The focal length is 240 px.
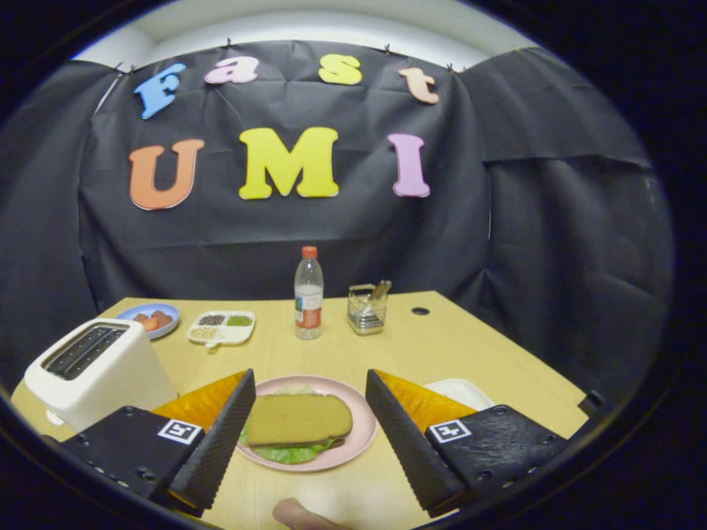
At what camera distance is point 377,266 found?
0.976m

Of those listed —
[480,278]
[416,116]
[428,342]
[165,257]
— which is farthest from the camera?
[480,278]

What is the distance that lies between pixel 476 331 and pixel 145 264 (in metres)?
1.122

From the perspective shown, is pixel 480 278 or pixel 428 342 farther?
pixel 480 278

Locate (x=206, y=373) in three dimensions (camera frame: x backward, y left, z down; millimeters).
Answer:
(-344, 266, 234)

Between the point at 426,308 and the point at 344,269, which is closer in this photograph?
the point at 426,308

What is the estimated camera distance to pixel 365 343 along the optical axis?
53.0cm

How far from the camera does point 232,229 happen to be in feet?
2.521

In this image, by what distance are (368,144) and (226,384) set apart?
38.29 inches

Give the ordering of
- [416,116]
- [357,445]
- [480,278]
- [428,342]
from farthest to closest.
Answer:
[480,278] > [416,116] > [428,342] > [357,445]

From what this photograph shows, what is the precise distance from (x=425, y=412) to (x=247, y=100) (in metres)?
1.081

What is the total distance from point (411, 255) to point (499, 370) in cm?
69.7

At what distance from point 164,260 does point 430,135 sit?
3.979 feet

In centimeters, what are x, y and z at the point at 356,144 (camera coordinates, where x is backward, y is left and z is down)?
(-82.8, -2.6, -53.2)

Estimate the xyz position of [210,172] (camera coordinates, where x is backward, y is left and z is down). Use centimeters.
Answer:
(-69.5, 49.8, -39.0)

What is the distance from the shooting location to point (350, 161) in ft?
2.760

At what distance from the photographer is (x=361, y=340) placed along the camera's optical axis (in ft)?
1.794

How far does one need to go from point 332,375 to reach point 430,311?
0.421m

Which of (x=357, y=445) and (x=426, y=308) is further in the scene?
(x=426, y=308)

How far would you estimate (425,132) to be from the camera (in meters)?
0.855

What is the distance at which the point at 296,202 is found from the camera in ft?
2.726

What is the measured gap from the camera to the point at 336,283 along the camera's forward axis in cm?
93.7

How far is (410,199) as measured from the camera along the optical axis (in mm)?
943
